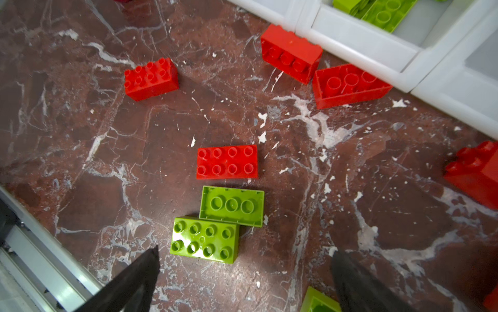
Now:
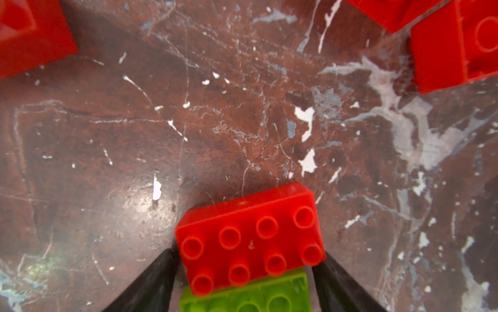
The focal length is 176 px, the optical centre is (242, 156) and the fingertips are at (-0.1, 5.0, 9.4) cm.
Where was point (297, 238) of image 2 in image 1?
[243, 160]
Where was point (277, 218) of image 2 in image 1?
[237, 149]
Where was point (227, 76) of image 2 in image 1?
[231, 99]
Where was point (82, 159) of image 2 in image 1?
[168, 127]
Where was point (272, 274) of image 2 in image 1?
[230, 173]
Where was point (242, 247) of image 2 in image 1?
[220, 158]
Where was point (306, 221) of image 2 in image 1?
[248, 152]
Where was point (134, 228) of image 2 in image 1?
[180, 158]
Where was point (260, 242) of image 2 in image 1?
[228, 159]
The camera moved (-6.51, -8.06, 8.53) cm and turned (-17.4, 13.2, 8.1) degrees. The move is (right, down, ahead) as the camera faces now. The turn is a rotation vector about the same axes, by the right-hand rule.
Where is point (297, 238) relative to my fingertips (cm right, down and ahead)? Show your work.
Match in image 1: (243, 160)
Lens distortion: small
Corrected for the turn = (243, 160) rotated by (17.4, -13.2, -8.1) degrees = (197, 107)
Shift in y = 107 - 238 = -131 px
Pixels from centre = 107 - 156 = -49 px
Depth = (focal length * move down - pixels from centre * move ahead) / shift = (176 * (-8.06) - (-49) * 8.53) / (-131) = (-1418.56 - (-417.97)) / (-131) = -1000.59 / (-131) = 7.6 cm
Right of the camera: about 2.4 cm
Down from the camera: about 3.3 cm
Offset = (right, down, depth) - fingertips = (2.4, 3.3, 7.6) - (-0.1, 5.0, 9.4) = (2.5, -1.7, -1.8) cm
Between the fingers? no
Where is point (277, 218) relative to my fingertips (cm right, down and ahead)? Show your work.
Match in image 1: (237, 149)
Lens distortion: small
Corrected for the turn = (237, 149) rotated by (17.4, -13.2, -8.1) degrees = (188, 96)
Shift in y = 96 - 218 = -122 px
Pixels from centre = 96 - 156 = -60 px
Depth = (focal length * move down - pixels from centre * move ahead) / shift = (176 * (-8.06) - (-60) * 8.53) / (-122) = (-1418.56 - (-511.8)) / (-122) = -906.76 / (-122) = 7.4 cm
Right of the camera: about 1.5 cm
Down from the camera: about 2.4 cm
Offset = (right, down, depth) - fingertips = (1.5, 2.4, 7.4) - (-0.1, 5.0, 9.4) = (1.6, -2.6, -2.0) cm
Between the fingers? no
